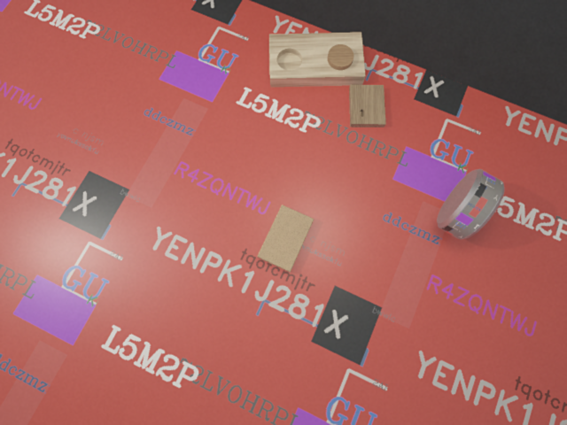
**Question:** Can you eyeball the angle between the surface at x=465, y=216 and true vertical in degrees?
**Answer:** 44°.

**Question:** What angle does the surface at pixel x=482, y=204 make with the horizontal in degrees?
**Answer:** 18°.

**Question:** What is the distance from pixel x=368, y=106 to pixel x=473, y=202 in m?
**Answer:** 0.20 m.

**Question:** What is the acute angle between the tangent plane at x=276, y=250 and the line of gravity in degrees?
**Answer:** 90°.

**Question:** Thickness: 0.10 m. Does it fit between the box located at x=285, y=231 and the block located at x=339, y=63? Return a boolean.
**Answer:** True

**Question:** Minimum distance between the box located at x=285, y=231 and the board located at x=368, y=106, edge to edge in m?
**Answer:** 0.15 m.

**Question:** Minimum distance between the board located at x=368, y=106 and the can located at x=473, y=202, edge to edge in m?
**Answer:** 0.12 m.

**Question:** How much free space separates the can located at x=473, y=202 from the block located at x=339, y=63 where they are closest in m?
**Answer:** 0.19 m.

